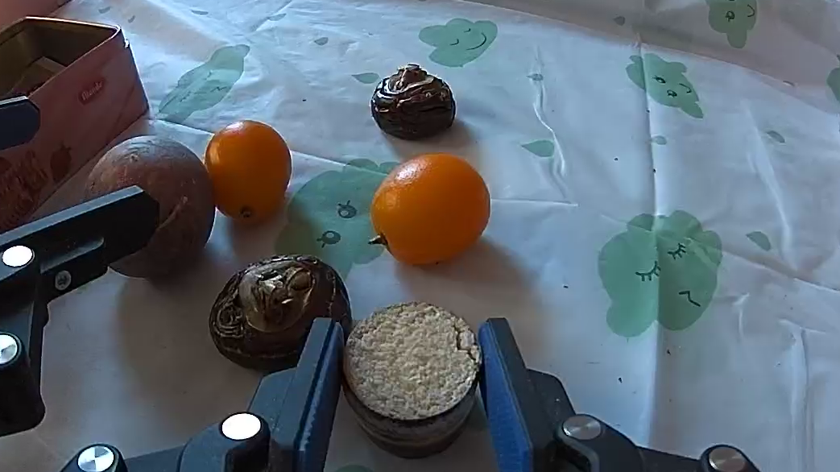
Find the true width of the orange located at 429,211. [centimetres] Around 3.7 centimetres, I'd say.
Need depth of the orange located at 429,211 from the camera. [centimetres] 15.1 centimetres from the camera.
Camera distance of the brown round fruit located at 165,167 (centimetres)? Approximately 14.2 centimetres.
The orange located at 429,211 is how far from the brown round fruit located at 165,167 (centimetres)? 8.4 centimetres
